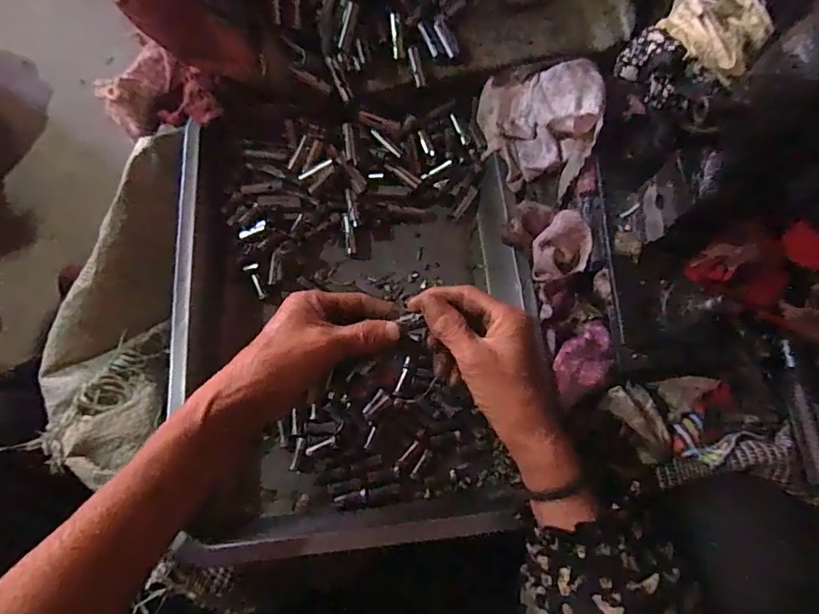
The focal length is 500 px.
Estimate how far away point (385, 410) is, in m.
0.382
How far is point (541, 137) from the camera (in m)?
0.391
